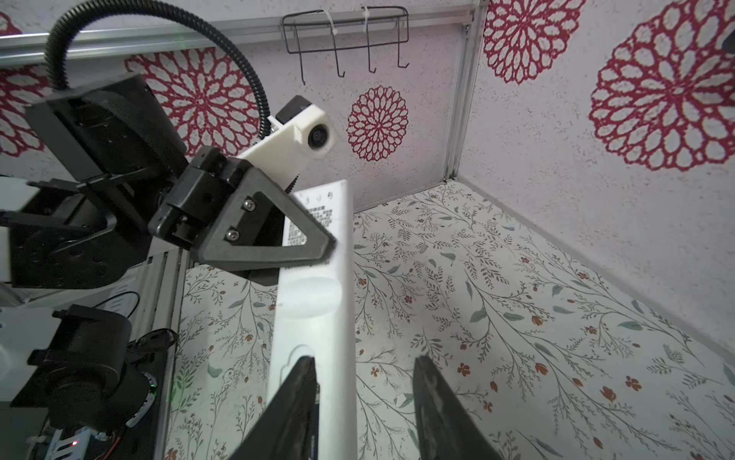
Q1. So is the battery cover at 312,302 left of the fingers, or right of them? Return JSON.
A1. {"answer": "left"}

